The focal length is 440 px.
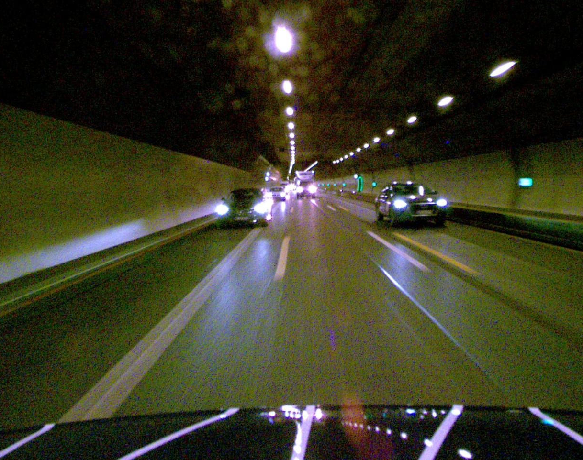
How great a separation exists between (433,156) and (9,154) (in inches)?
1157

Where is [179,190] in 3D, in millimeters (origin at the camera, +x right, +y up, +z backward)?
(-4667, 1698, -18526)

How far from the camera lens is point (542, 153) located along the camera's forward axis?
18141 millimetres

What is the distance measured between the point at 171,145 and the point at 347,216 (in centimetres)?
886

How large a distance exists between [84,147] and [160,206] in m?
5.70

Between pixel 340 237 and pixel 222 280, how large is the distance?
6064 millimetres

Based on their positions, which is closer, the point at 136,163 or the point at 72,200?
the point at 72,200

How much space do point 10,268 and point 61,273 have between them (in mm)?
1081

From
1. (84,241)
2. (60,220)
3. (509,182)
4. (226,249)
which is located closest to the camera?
(60,220)

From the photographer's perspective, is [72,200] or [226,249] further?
[226,249]

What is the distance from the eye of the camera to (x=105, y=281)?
8331 millimetres

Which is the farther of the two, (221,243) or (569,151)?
(569,151)

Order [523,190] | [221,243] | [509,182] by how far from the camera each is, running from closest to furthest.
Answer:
[221,243] → [523,190] → [509,182]

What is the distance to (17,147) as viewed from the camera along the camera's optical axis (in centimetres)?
802

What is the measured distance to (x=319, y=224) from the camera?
18086 millimetres

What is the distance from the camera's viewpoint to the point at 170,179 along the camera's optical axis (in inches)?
684

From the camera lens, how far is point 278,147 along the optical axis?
40.4 metres

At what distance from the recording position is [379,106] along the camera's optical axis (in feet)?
64.7

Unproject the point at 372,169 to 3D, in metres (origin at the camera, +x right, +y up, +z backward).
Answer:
(11.44, 8.47, -59.73)

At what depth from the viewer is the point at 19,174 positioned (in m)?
8.15

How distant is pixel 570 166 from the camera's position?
54.1 feet

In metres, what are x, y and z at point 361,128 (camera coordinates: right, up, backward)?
(4.62, 6.67, -27.80)

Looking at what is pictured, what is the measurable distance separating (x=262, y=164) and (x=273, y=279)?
45.9 meters
